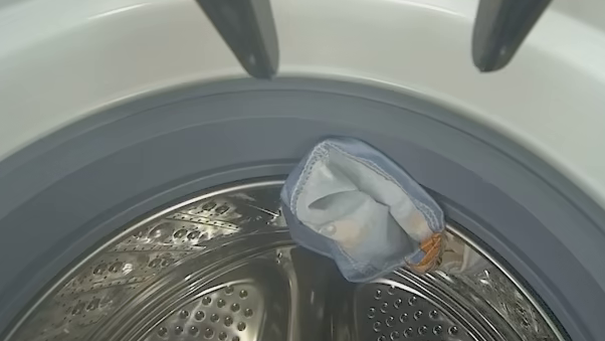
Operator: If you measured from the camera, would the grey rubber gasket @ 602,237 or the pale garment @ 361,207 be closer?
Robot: the grey rubber gasket
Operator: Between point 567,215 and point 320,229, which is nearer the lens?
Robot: point 567,215
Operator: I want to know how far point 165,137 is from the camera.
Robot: 23.5 cm
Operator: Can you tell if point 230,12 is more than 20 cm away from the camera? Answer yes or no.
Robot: no
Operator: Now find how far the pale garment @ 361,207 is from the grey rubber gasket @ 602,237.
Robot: 11.9 cm
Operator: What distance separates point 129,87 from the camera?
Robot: 25.4 cm
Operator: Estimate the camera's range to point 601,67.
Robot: 22.9 cm
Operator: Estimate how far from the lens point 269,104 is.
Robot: 24.0 cm
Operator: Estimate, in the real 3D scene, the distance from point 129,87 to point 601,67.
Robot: 23.4 cm
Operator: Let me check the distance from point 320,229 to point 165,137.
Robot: 9.3 cm
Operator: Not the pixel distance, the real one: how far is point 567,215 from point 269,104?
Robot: 14.1 cm
